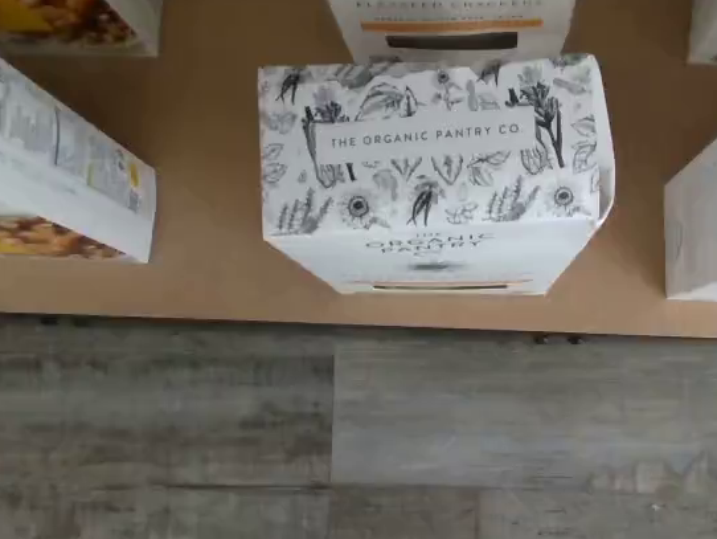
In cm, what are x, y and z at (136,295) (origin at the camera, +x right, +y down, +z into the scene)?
(-13.2, 1.6, 48.1)

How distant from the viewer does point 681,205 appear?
405 mm

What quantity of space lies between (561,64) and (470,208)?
0.186 feet

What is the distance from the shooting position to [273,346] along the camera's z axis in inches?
21.26

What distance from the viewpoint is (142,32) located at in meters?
0.477

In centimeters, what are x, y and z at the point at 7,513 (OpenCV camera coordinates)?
(-23.8, 16.5, 54.7)

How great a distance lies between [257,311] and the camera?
1.541ft

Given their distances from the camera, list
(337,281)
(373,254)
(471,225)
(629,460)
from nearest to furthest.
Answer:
1. (471,225)
2. (373,254)
3. (337,281)
4. (629,460)

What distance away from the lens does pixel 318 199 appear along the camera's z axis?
28.4cm

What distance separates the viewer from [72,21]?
454mm

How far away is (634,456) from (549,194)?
287 mm

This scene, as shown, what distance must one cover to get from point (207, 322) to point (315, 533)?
0.158 metres

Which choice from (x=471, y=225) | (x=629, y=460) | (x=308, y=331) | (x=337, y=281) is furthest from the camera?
(x=308, y=331)

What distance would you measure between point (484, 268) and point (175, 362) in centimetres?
27.5

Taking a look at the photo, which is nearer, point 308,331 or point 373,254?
point 373,254

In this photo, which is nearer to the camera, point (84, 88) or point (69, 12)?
point (69, 12)

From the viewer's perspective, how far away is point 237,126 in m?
0.488

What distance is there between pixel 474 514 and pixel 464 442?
1.77 inches

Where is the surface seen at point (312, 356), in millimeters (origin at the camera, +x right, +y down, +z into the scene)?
(-31, 59, 535)

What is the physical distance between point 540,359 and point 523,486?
0.268 feet

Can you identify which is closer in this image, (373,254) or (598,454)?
(373,254)

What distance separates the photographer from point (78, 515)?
0.540m

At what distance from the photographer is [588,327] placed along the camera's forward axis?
0.444 metres
